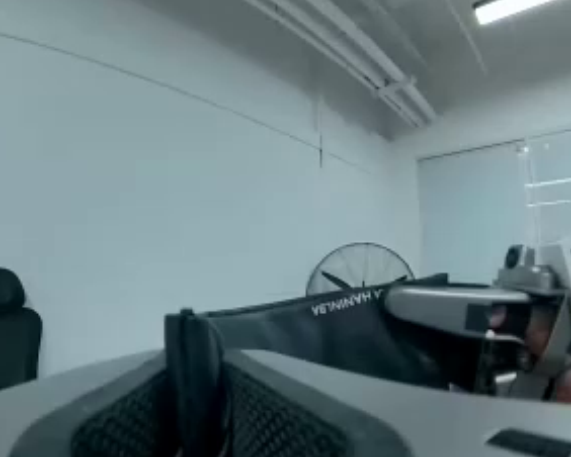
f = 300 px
How far is the surface at column 397, row 31 from me, looking through this camera? 2.60m
Camera-to-surface at column 476, row 102 range? 3.02m
What's the camera-distance offset of the surface at column 450, row 51 beyond the surface at column 49, row 146? 2.15m
i need the depth for the surface at column 160, row 195 1.45m
